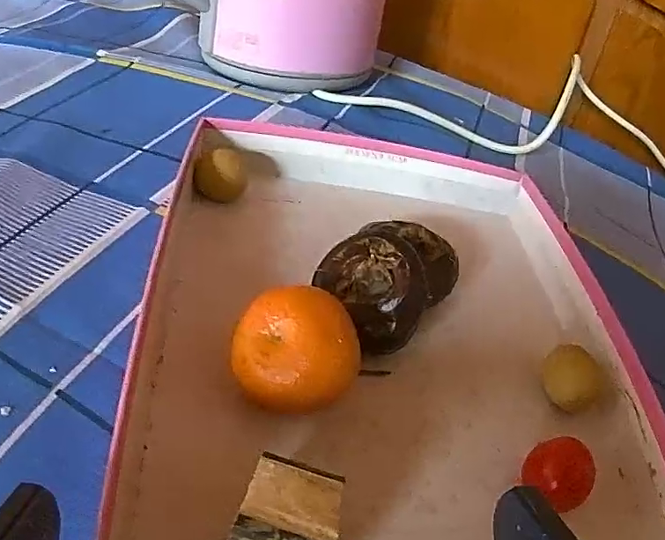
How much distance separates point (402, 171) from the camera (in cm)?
29.5

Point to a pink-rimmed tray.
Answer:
[149,333]

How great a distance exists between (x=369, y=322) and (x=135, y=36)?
41.0 cm

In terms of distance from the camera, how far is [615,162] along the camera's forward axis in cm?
46.3

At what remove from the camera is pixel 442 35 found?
519 millimetres

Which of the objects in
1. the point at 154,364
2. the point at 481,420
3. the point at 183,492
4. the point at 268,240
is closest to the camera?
the point at 183,492

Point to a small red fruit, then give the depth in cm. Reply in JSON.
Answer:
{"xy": [559, 472], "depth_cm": 15.6}

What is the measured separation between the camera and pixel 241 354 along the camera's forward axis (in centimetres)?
16.1

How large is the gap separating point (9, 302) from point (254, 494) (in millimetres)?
133

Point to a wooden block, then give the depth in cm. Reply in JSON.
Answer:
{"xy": [289, 528], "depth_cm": 11.4}

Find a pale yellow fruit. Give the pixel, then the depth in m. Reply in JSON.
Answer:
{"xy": [572, 378], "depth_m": 0.196}

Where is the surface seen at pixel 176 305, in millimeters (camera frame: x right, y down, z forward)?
(-59, 13, 200)

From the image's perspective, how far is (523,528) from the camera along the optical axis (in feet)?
0.307

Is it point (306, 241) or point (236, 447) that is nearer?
point (236, 447)

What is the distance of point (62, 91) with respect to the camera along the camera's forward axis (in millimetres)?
347

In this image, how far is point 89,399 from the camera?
16.1 centimetres

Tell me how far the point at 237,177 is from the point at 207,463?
0.143 metres

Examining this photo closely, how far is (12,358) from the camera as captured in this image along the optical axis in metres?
0.165

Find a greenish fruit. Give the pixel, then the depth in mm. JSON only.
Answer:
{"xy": [220, 174], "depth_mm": 249}

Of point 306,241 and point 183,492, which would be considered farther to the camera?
point 306,241

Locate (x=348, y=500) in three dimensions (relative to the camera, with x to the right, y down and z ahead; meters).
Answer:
(0.006, 0.070, 0.155)

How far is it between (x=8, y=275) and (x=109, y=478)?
0.420 ft
